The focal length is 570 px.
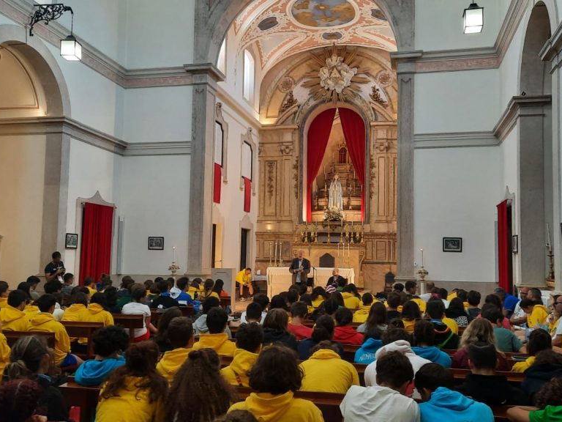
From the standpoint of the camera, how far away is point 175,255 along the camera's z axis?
1468 centimetres

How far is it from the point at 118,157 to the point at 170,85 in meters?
2.34

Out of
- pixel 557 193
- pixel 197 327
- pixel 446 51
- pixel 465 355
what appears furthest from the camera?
pixel 446 51

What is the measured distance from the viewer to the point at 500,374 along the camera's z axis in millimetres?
3625

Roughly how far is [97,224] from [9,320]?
8.43 metres

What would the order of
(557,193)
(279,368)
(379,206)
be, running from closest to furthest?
(279,368), (557,193), (379,206)

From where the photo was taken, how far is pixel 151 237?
14.9m

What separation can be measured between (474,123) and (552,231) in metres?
3.91

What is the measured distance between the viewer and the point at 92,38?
45.2 ft

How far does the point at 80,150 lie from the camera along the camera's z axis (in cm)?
1333

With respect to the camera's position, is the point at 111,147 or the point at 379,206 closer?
the point at 111,147

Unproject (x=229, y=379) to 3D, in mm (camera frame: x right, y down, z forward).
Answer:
(-333, 1089, 3698)

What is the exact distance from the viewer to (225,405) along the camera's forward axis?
110 inches

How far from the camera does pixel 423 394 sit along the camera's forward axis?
3202 millimetres

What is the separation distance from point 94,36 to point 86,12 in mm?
586

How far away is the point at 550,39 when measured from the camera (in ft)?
25.7

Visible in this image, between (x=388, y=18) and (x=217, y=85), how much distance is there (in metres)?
5.34

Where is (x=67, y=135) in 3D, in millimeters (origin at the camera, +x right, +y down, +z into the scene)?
(-4702, -1656, 12751)

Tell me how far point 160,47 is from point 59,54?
10.1ft

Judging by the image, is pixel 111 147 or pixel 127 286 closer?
pixel 127 286

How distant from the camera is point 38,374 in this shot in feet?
11.4

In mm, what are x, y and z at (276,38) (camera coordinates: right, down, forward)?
(-142, -6299, 20776)

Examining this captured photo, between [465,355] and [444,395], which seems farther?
[465,355]
